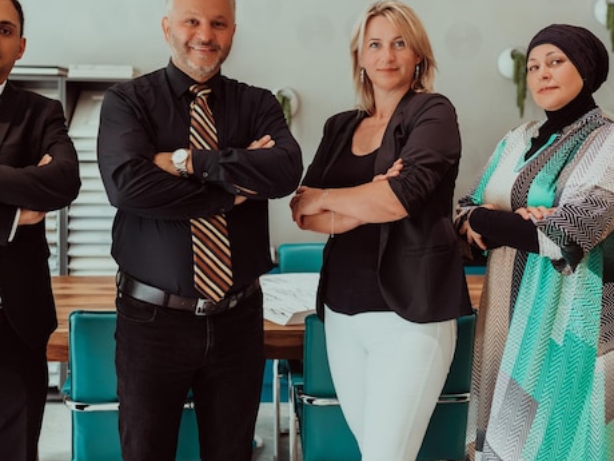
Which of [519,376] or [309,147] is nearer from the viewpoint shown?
[519,376]

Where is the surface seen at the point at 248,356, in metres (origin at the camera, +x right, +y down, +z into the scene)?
(-0.16, 0.34, 2.13)

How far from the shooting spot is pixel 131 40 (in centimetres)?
453

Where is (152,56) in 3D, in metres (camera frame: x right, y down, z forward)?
(-0.90, -1.01, 4.55)

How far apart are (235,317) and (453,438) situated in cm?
90

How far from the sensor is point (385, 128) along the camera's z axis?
227 cm

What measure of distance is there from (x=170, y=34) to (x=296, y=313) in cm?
109

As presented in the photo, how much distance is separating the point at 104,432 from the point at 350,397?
0.80 metres

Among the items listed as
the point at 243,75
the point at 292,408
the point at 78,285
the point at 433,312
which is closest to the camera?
the point at 433,312

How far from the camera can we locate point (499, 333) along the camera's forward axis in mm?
2288

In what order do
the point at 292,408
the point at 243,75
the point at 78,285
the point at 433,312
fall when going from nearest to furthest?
the point at 433,312, the point at 292,408, the point at 78,285, the point at 243,75

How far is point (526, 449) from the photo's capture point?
218 centimetres

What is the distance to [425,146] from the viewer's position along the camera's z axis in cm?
210

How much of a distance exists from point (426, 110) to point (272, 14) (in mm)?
2657

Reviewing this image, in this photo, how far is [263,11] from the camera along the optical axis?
15.0ft

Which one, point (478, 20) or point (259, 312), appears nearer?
point (259, 312)

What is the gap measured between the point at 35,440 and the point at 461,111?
338 cm

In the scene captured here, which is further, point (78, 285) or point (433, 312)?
point (78, 285)

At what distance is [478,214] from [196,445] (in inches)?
44.1

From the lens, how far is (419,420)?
2098 mm

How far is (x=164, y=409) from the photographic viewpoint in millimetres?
2075

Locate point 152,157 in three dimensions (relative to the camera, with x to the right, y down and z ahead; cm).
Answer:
(-40, -19, 204)

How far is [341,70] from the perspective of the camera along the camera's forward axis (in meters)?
4.66
